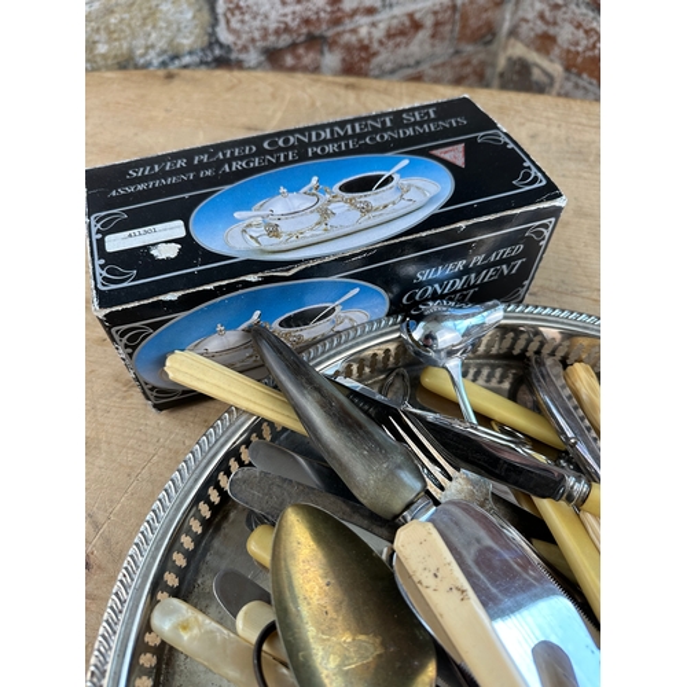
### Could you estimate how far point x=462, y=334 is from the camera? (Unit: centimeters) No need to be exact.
36 cm

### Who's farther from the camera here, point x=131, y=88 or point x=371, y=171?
point x=131, y=88

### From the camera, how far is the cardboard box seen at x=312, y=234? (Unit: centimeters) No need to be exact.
36 cm

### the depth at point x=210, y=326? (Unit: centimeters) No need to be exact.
36 cm

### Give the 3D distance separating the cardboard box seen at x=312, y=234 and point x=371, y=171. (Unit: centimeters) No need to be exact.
5 cm

